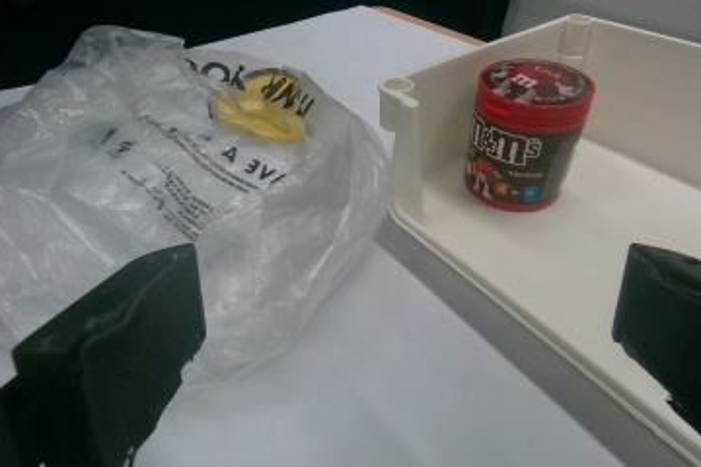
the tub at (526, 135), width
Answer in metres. 0.060 m
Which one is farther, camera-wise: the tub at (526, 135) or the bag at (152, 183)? The bag
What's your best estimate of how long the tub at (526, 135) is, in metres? 0.090 m
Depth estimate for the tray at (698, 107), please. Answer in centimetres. 26.9 cm
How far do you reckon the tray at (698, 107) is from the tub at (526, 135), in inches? 5.2 in
